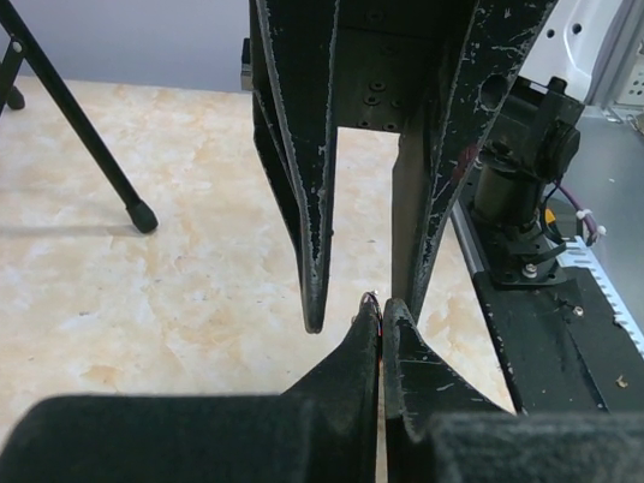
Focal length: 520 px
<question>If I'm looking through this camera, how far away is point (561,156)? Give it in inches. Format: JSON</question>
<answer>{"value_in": 16.0}</answer>
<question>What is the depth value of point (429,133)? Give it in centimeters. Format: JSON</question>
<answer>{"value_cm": 15.0}</answer>
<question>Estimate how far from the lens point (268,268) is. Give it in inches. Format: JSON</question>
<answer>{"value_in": 17.4}</answer>
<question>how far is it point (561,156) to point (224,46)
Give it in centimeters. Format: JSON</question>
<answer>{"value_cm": 47.6}</answer>
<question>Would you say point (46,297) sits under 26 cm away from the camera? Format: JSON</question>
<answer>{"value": false}</answer>
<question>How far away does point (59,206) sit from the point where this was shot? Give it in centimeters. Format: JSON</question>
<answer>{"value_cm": 48.5}</answer>
